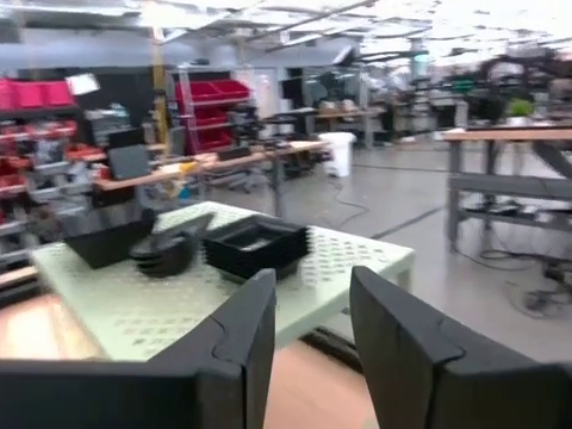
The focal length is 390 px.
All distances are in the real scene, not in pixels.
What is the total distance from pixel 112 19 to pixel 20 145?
342.4 centimetres

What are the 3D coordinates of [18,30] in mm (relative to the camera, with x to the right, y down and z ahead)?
(-2993, -2059, 4171)

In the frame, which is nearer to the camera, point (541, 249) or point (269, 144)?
point (541, 249)

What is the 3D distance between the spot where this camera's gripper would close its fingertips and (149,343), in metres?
0.153

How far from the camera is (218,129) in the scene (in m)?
5.335

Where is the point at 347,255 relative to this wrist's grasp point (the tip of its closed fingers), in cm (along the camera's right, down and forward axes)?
(4.3, 1.4, 20.9)

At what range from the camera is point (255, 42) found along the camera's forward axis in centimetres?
557.2

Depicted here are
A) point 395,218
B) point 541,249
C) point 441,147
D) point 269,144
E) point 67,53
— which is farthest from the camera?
point 441,147

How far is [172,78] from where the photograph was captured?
5.129m

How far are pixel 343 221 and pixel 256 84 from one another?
3.050 meters

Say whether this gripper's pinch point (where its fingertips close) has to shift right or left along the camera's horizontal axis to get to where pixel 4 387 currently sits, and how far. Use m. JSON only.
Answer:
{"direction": "left", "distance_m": 0.033}

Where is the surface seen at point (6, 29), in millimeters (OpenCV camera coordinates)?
(-3087, -2046, 4113)

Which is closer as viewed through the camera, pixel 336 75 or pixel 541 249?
pixel 541 249

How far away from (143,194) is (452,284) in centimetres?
203.1

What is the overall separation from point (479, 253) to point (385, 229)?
0.781 meters

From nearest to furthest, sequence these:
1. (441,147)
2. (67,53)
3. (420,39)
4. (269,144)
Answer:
(269,144), (67,53), (420,39), (441,147)

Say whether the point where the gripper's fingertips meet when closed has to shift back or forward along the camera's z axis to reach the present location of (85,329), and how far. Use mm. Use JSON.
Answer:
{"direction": "forward", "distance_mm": 142}

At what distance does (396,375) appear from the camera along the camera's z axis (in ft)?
0.247

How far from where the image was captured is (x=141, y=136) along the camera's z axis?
2.357 meters

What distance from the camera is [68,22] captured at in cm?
439.9

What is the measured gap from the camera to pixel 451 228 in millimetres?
2730

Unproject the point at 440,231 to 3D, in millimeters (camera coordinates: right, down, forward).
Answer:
(1220, 138, 3092)

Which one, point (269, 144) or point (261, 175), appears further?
point (261, 175)

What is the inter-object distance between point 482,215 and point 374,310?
285.1 centimetres

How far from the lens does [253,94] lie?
564.7 cm

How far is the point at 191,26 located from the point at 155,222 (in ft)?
18.147

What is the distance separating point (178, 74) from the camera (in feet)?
16.911
